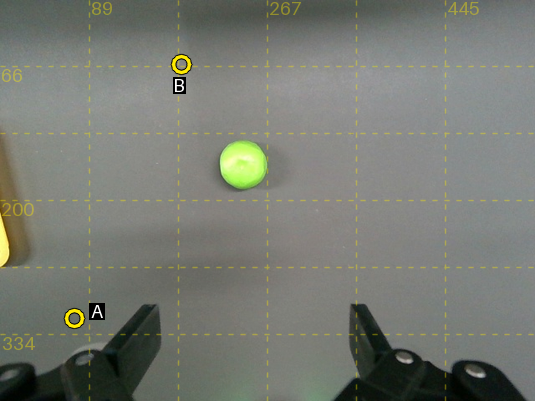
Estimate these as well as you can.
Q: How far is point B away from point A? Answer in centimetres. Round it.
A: That's roughly 52 cm.
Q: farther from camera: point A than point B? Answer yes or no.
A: yes
